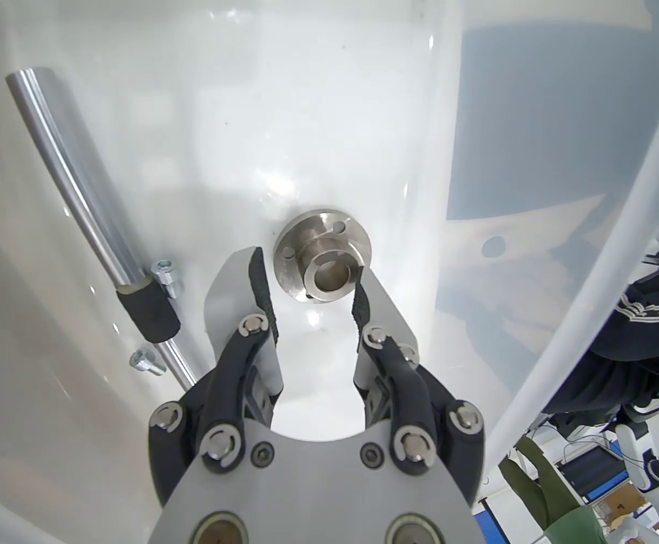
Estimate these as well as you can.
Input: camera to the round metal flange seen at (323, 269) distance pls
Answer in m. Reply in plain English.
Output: Somewhere near 0.136 m.
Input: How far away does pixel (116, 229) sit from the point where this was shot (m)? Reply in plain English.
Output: Approximately 0.112 m.
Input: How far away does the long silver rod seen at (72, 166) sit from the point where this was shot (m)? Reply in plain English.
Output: It's roughly 0.097 m from the lens.
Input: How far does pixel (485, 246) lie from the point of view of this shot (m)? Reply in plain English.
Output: The camera is 0.177 m from pixel (485, 246).
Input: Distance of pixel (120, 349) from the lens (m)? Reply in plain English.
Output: I'd say 0.151 m.
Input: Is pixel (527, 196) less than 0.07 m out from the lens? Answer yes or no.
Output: No
